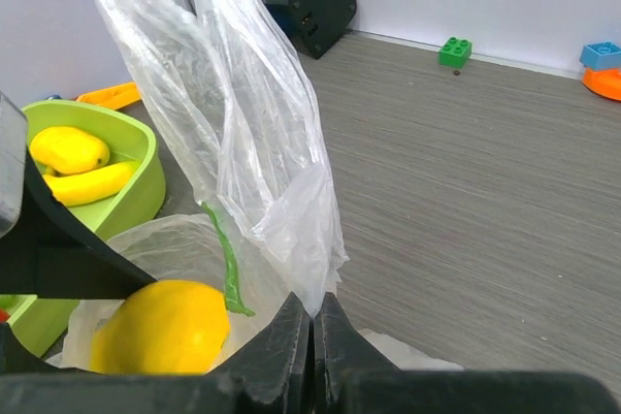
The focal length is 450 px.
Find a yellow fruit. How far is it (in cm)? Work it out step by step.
Position in the image: (70, 150)
Edge pixels: (59, 171), (80, 130)
Span in pixels = sqrt((80 - 59)**2 + (171 - 130)**2) = 46 px
Physical span ~ 6.0 cm
Depth = focal length * physical span / span in pixels = 450 * 6.0 / 46 = 58.7 cm
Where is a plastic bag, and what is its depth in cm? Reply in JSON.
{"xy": [206, 49], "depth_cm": 14.6}
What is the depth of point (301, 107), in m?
0.15
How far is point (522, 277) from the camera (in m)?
0.41
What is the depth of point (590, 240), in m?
0.42
